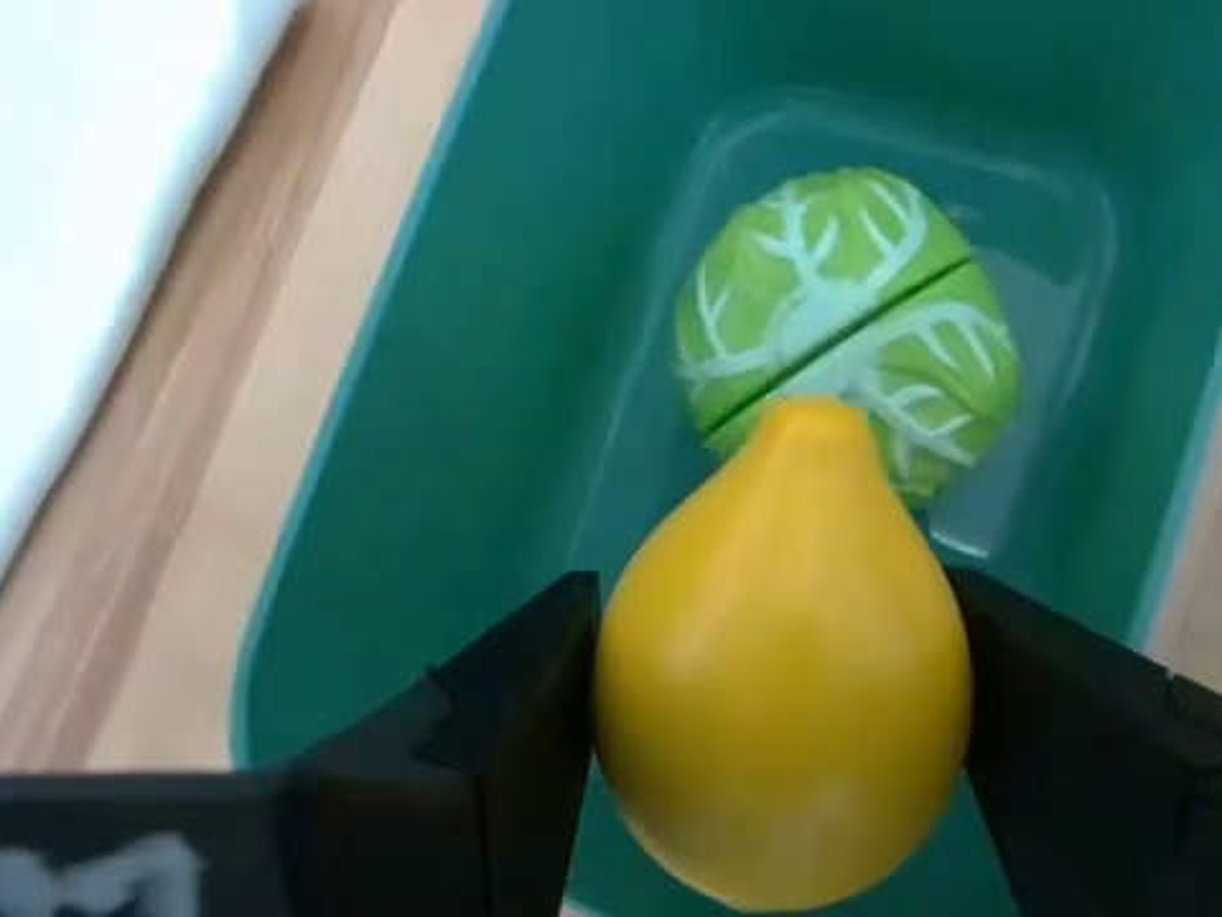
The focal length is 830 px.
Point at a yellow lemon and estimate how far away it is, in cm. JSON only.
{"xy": [782, 676], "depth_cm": 8.0}
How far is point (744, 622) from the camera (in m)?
0.081
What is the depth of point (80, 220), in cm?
18.3
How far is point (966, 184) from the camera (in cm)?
14.9
